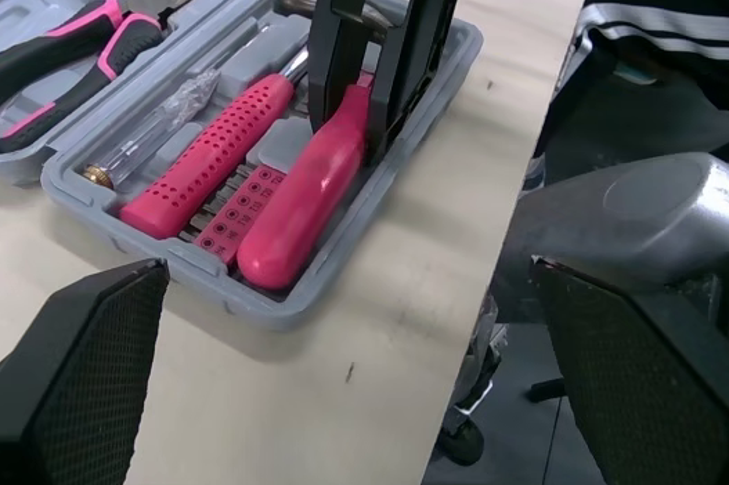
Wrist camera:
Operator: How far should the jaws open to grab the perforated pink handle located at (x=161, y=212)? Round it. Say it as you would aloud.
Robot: two centimetres
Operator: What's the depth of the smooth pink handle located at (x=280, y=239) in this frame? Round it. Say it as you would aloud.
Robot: nineteen centimetres
